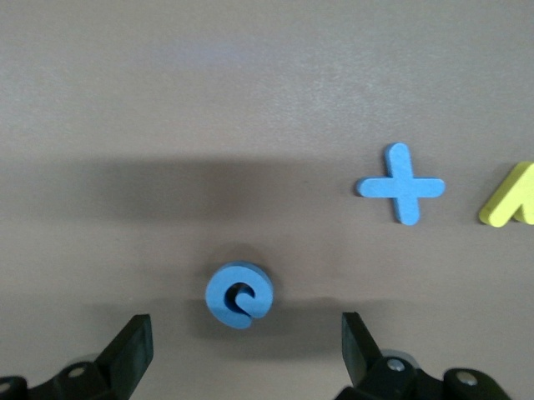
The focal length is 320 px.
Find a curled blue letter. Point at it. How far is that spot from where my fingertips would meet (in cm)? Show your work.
Where the fingertips would meet: pixel (247, 318), depth ~ 16.4 cm
Curled blue letter: pixel (239, 295), depth ~ 14.9 cm
Ahead = object depth - fingertip depth = 14.9 - 16.4 = -1.5 cm
Right of the fingertips ~ -0.3 cm
Down from the fingertips ~ -1.6 cm
Total distance = sqrt(ahead**2 + right**2 + down**2) = sqrt((-1.5)**2 + (-0.3)**2 + (-1.6)**2) = 2.2 cm
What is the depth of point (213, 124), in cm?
14.6
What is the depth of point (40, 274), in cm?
16.1
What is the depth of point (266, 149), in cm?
14.8
